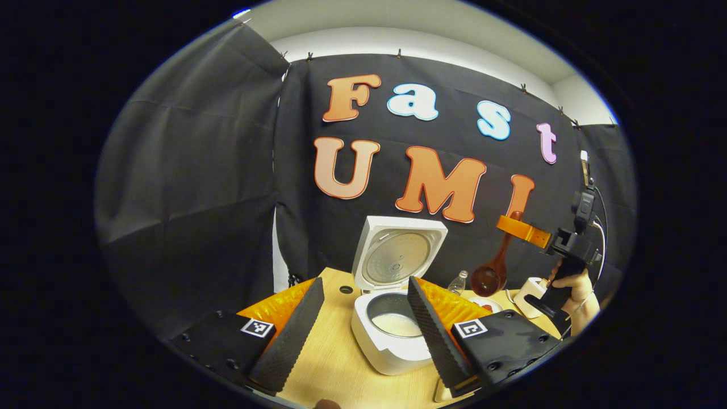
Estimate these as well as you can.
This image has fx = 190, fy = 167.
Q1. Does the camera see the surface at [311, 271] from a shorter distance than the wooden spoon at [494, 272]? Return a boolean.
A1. false

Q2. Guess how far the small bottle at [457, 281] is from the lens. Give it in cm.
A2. around 49.9 centimetres

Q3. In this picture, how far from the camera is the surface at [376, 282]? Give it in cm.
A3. around 43.6 centimetres

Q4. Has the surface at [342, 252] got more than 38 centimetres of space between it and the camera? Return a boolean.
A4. true

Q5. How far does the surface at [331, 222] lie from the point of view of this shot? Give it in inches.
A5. around 33.5 inches

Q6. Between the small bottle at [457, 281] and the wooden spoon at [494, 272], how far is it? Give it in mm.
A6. around 268 millimetres

